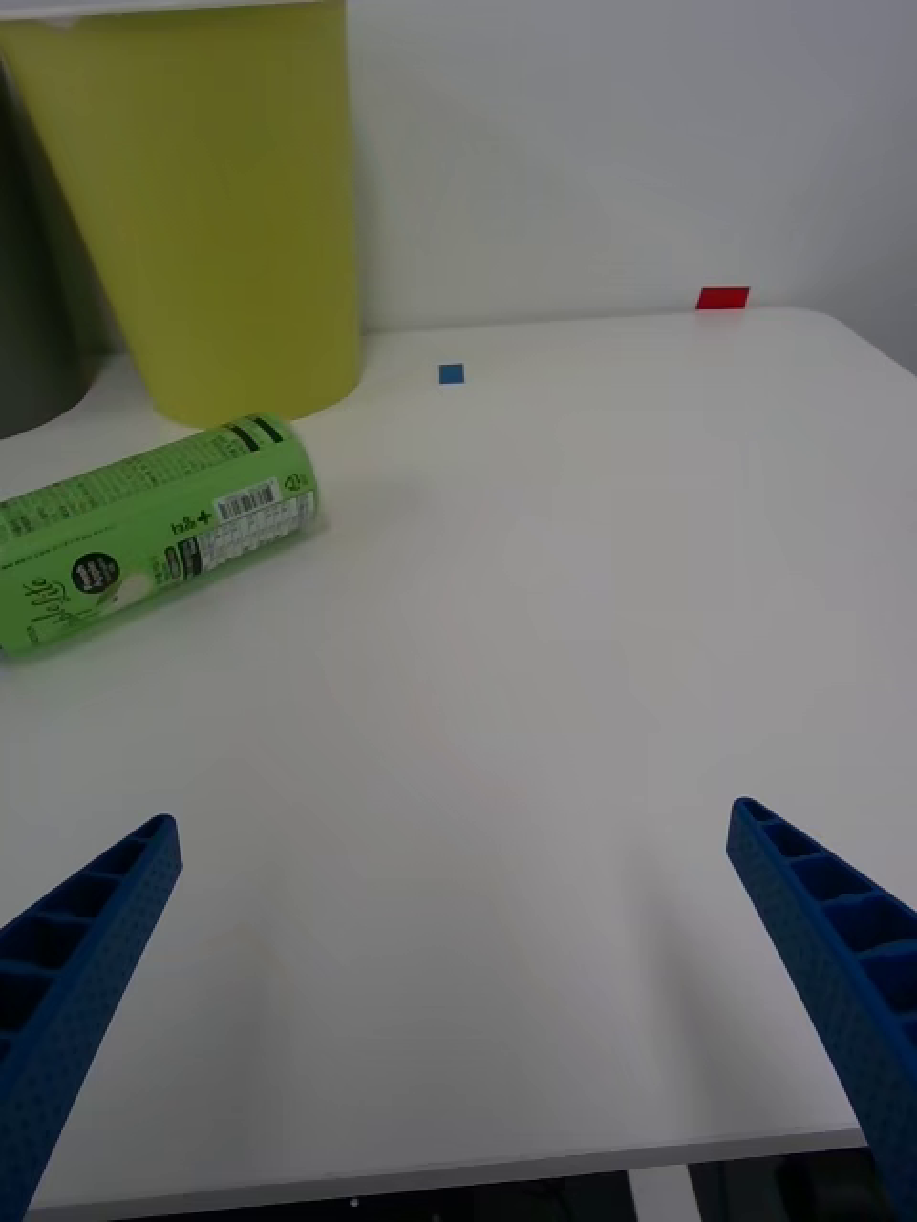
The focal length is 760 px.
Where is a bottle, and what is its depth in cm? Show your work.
Position in the image: (165, 537)
Opposite edges: (120, 461), (167, 590)
Size in the image = √((167 - 120)² + (590 - 461)²) = 137 px
Actual size ≈ 6.3 cm
Distance = focal length × actual size / size in the image = 760 × 6.3 / 137 = 34.9 cm
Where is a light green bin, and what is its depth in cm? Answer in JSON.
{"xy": [232, 231], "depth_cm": 43.0}
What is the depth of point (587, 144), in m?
0.572
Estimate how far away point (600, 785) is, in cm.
27.2
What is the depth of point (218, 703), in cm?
31.2
